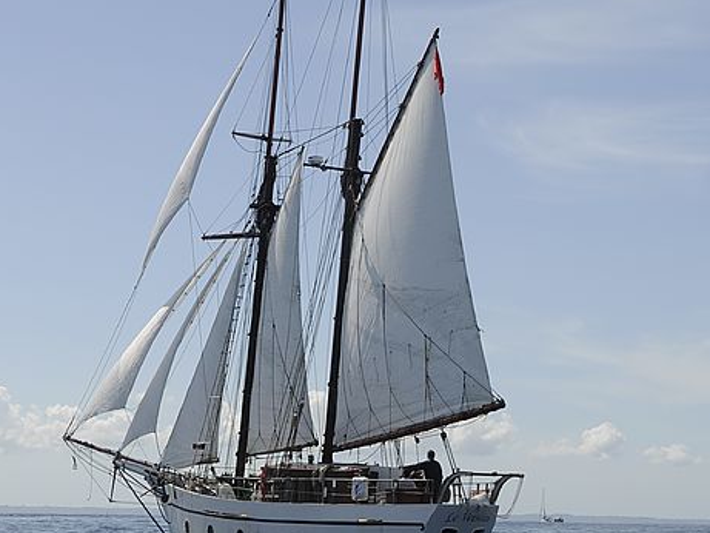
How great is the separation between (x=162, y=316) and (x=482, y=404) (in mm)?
19411

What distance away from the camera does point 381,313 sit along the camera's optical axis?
62.1m

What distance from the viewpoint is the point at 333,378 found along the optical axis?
64.6 m

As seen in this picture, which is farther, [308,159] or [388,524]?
[308,159]

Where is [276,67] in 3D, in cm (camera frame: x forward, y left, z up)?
(7491, 436, 1109)

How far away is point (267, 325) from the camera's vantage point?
70.7 meters

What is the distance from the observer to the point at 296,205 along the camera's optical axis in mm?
70410

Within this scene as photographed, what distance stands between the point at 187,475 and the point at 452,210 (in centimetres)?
2272

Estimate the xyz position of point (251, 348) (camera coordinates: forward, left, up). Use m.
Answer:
(70.59, 5.37, -4.29)

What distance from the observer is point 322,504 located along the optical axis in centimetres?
5801

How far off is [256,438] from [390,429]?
10.8 m

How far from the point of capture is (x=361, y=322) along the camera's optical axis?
63194 millimetres

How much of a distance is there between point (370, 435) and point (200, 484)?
39.4 ft

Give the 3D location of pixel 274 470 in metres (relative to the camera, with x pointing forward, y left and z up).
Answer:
(63.23, 3.73, -9.52)

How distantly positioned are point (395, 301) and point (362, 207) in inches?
209

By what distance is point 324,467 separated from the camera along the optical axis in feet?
198

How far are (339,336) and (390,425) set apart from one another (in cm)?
517

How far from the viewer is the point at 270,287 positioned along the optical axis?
232 feet

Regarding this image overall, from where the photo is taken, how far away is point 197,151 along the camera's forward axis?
7147 cm

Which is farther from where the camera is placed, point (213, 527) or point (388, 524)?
point (213, 527)
